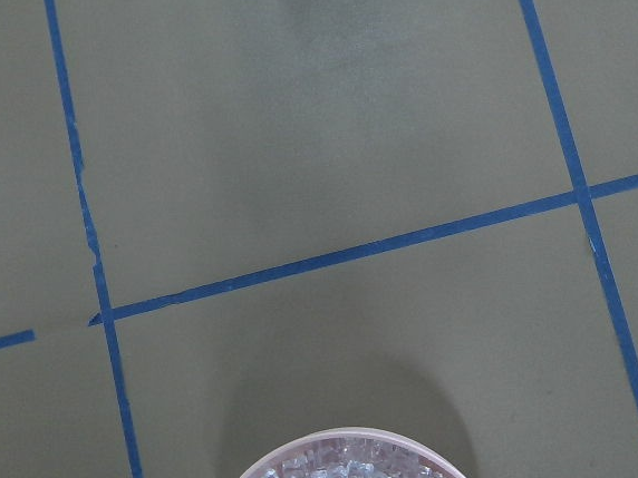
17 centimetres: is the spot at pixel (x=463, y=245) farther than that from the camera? Yes.
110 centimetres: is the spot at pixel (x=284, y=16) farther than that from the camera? No.
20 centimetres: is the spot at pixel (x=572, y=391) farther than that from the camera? Yes.
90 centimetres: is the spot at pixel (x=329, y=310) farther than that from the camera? No.
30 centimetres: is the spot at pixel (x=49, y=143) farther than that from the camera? Yes.
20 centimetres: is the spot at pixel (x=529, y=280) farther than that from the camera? Yes.
